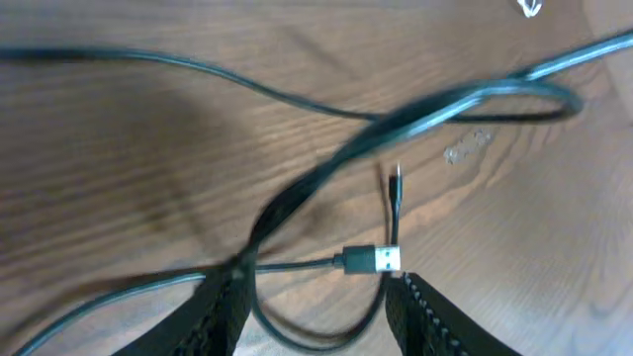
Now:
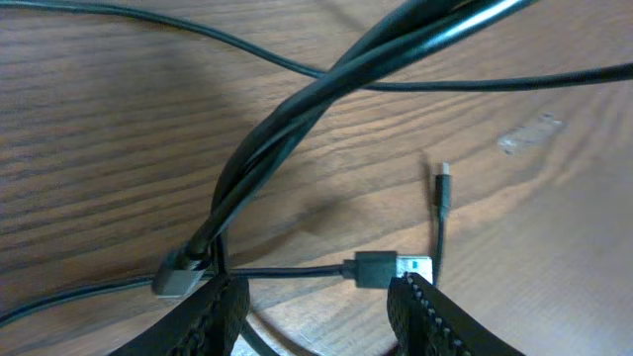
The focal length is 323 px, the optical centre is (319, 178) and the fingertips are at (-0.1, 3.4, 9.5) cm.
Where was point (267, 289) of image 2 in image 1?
[272, 281]
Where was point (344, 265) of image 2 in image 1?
[335, 258]
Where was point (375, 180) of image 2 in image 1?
[350, 189]
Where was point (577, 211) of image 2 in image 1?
[504, 207]
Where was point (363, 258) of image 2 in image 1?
[349, 252]
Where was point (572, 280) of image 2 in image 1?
[500, 261]
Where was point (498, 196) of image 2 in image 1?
[445, 197]
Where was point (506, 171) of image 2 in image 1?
[450, 177]
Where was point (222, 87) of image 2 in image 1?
[227, 117]
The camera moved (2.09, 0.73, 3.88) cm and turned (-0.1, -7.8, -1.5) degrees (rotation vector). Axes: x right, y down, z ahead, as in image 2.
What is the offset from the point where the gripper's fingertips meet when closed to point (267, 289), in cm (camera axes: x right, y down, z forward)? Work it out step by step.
Match in image 1: (272, 281)
Lens distortion: small
Corrected for the turn = (272, 281) rotated by (0.1, 7.8, 1.5) degrees = (314, 279)
Disparity in x = 314 - 267 = 47 px
Pixels from centre = 314 - 319 = -5 px
Depth = (focal length * move right - pixels from centre * move ahead) / disparity = (323 * 2.09 - (-5) * 3.88) / 47 = (675.07 - (-19.4)) / 47 = 694.47 / 47 = 14.8 cm
Right of the camera = (x - centre x) * depth / focal length = (267 - 319) * 14.8 / 323 = -2.4 cm
Down from the camera = (y - centre y) * depth / focal length = (289 - 178) * 14.8 / 323 = 5.1 cm
From the fingertips = (right, down, depth) - fingertips = (-2.4, 5.1, 14.8) - (-0.1, 3.4, 9.5) = (-2.3, 1.7, 5.3) cm
Would closing now pinch that exact spot? no
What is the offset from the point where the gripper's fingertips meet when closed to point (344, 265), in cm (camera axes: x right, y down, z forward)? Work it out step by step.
Match in image 1: (335, 258)
Lens distortion: small
Corrected for the turn = (335, 258) rotated by (0.1, 7.8, 1.5) degrees = (377, 260)
Disparity in x = 377 - 344 = 33 px
Pixels from centre = 377 - 319 = 58 px
Depth = (focal length * move right - pixels from centre * move ahead) / disparity = (323 * 2.09 - 58 * 3.88) / 33 = (675.07 - 225.04) / 33 = 450.03 / 33 = 13.6 cm
Right of the camera = (x - centre x) * depth / focal length = (344 - 319) * 13.6 / 323 = 1.1 cm
Down from the camera = (y - centre y) * depth / focal length = (265 - 178) * 13.6 / 323 = 3.7 cm
From the fingertips = (right, down, depth) - fingertips = (1.1, 3.7, 13.6) - (-0.1, 3.4, 9.5) = (1.2, 0.3, 4.1) cm
Would closing now pinch that exact spot? no
